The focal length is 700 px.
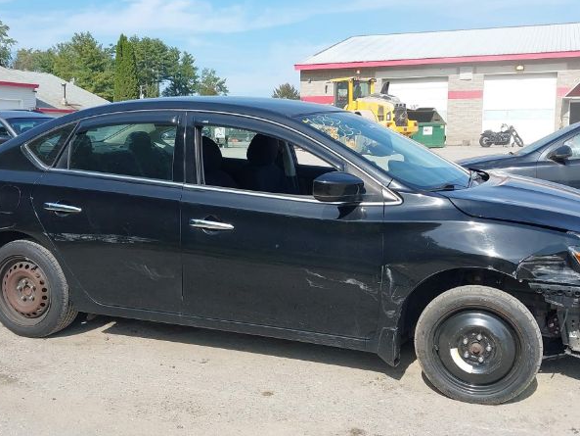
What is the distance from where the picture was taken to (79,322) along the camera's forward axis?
18.4 ft

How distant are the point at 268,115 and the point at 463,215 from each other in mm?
1430

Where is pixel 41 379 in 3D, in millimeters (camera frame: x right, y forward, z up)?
(-1606, 4458, -1043)

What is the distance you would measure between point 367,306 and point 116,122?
7.23ft

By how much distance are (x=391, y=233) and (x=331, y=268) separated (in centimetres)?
43

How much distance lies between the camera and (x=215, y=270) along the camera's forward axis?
4.49 metres

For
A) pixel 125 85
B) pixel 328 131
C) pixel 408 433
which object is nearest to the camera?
pixel 408 433

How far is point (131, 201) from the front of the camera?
472 centimetres

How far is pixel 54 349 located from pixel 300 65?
37840mm

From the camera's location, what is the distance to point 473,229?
3961 millimetres

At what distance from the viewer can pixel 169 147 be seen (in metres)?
4.74

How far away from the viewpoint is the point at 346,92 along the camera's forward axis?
109ft

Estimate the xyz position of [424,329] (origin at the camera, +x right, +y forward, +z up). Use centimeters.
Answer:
(80, 411, -66)

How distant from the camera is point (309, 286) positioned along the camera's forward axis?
427cm

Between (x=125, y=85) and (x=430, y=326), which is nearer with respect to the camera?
(x=430, y=326)

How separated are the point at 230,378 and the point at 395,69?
123 feet

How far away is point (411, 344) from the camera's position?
16.8ft

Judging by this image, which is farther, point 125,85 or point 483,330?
point 125,85

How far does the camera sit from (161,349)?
5021 millimetres

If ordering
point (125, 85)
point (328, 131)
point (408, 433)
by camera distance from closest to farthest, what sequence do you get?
point (408, 433)
point (328, 131)
point (125, 85)

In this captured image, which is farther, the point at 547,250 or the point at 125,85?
the point at 125,85

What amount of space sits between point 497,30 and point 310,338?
4459cm

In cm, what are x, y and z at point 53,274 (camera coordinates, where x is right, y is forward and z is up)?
(-171, 501, -41)
